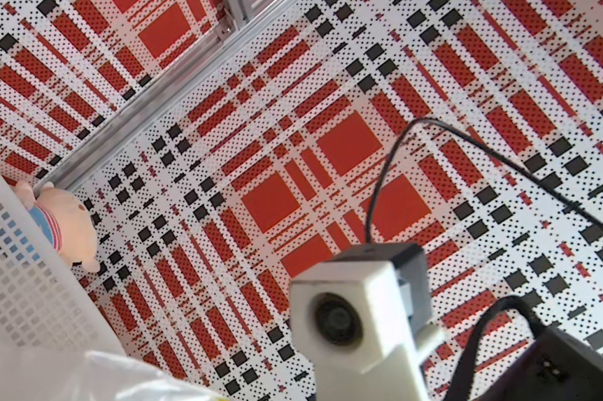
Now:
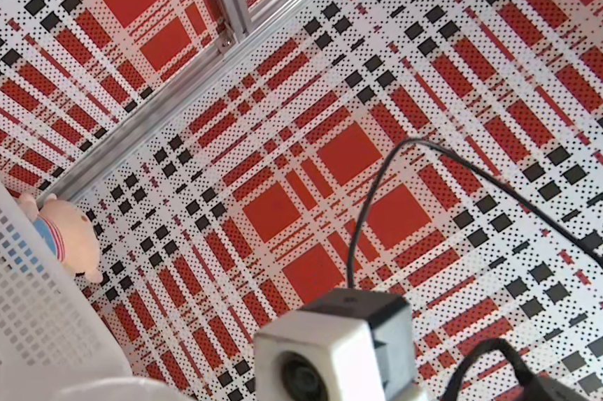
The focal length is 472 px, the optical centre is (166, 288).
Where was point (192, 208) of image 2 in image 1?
[190, 198]
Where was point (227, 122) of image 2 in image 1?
[226, 111]
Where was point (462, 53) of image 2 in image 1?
[464, 42]
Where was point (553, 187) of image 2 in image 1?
[554, 179]
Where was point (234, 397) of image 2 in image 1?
[231, 387]
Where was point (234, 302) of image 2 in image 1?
[232, 293]
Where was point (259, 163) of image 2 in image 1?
[258, 152]
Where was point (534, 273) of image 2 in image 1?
[534, 265]
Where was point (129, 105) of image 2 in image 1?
[127, 93]
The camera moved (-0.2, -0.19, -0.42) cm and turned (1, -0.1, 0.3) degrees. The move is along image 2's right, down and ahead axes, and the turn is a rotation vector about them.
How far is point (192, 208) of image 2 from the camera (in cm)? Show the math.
Match in image 1: (190, 198)
Lens distortion: small
Corrected for the turn = (190, 198) rotated by (-1, 0.1, -0.3) degrees = (190, 206)
Shift in x = 190 − 192 = -2 px, too small to triangulate
Depth ≈ 80.9 cm
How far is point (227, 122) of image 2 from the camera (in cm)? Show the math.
Match in image 1: (226, 111)
Lens distortion: small, but non-square pixels can throw off triangulation
Depth ≈ 79.5 cm
